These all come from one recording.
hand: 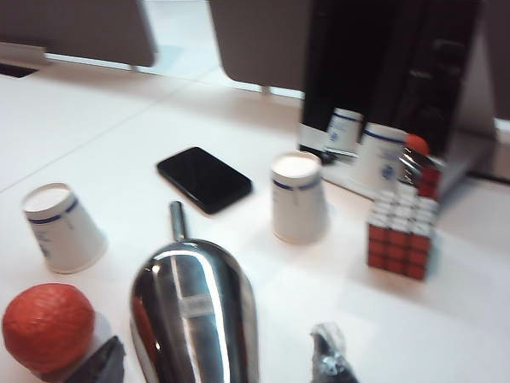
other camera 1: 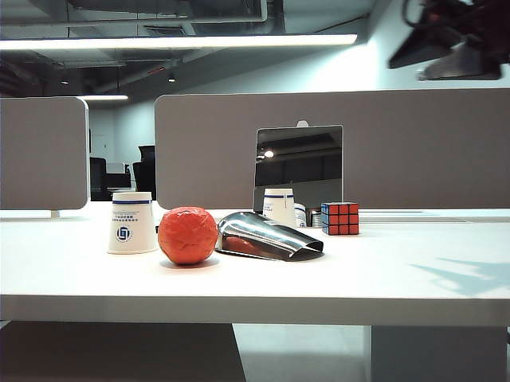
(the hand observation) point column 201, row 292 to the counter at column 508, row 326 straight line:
0.272m
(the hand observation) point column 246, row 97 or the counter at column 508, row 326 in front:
the counter at column 508, row 326
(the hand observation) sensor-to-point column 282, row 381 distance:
0.324m
